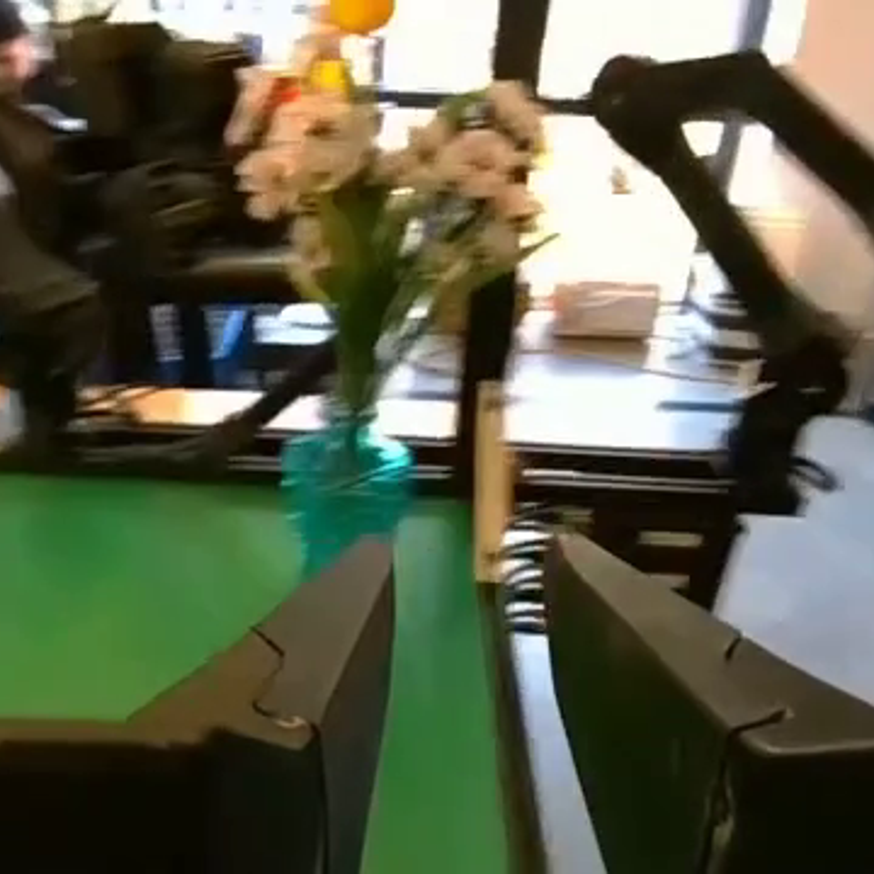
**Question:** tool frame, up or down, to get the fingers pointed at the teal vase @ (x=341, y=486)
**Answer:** You'd move down.

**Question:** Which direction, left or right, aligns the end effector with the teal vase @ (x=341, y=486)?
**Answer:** The answer is left.

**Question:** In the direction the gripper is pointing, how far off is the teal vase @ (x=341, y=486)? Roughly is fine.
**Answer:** 41cm along the approach axis.

